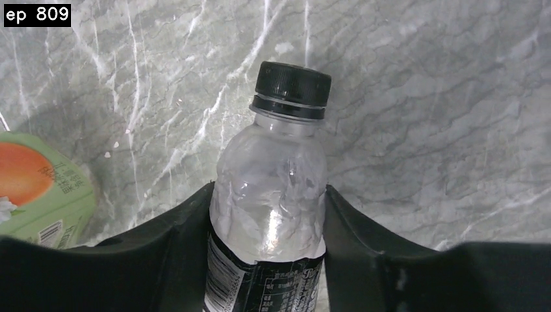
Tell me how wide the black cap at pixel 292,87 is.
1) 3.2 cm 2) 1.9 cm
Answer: 2
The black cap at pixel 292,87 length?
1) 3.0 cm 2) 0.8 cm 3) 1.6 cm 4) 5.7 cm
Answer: 1
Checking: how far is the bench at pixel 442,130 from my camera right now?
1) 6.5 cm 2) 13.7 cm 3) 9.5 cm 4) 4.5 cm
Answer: 2
